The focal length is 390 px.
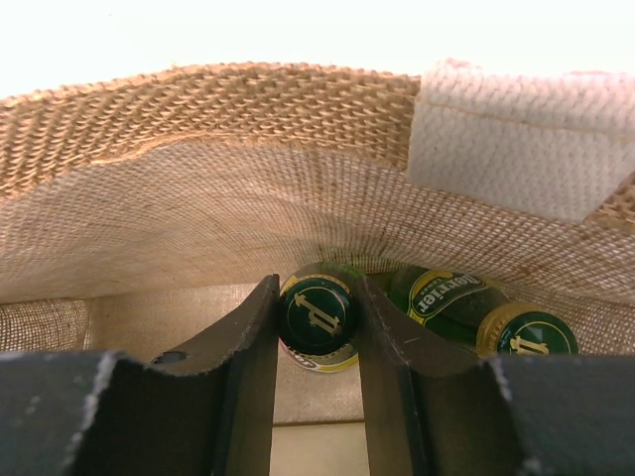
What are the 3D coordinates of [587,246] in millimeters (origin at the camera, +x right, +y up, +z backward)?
(66, -2, -95)

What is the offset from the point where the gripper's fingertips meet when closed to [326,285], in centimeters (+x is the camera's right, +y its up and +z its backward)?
(0.3, 0.2, 2.4)

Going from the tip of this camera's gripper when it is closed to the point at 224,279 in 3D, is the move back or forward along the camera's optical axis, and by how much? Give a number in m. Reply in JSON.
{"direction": "forward", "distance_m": 0.146}

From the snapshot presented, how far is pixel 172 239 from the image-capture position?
0.191 m

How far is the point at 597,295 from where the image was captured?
0.402ft

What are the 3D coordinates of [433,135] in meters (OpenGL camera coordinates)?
(0.020, 0.019, -0.070)

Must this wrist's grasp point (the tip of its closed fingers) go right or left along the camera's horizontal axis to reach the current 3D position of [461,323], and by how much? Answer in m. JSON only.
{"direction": "right", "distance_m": 0.059}

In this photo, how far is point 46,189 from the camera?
0.091 m

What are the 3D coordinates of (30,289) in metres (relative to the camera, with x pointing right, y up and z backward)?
(-0.153, -0.026, -0.201)

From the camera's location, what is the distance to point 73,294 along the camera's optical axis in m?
0.270

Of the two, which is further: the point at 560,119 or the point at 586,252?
the point at 586,252

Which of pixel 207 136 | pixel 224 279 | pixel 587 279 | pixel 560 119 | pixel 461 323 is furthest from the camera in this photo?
pixel 224 279

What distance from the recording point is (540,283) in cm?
13.1

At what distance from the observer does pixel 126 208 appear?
12.4 centimetres

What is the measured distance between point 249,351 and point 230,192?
6.1cm

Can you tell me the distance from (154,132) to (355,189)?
0.051m

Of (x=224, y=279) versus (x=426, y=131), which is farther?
(x=224, y=279)

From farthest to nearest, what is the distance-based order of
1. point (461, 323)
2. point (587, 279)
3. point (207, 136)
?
point (461, 323) > point (587, 279) > point (207, 136)

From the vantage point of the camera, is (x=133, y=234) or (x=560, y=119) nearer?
(x=560, y=119)

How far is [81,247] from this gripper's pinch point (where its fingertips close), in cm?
9.6

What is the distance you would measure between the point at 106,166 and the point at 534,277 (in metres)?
0.130

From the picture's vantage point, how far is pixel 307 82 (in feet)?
0.218

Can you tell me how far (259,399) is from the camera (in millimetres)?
88

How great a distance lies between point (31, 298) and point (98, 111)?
22.5 centimetres

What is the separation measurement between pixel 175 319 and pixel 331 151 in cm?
27.1

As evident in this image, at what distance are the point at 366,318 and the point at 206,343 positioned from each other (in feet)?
0.143

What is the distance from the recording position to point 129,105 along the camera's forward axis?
71mm
